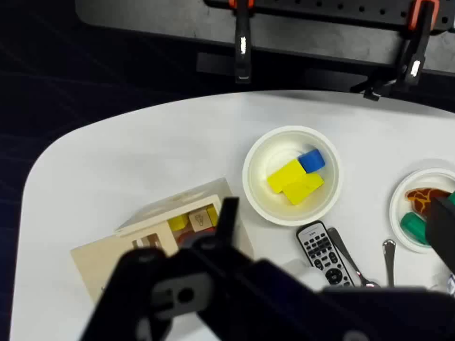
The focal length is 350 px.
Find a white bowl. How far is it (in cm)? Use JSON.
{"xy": [268, 159], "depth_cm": 58.0}
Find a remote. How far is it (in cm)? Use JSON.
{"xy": [323, 253], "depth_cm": 57.9}
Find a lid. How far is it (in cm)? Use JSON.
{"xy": [103, 255], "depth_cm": 44.8}
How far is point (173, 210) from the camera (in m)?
0.440
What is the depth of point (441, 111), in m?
0.589
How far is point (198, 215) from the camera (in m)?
0.579
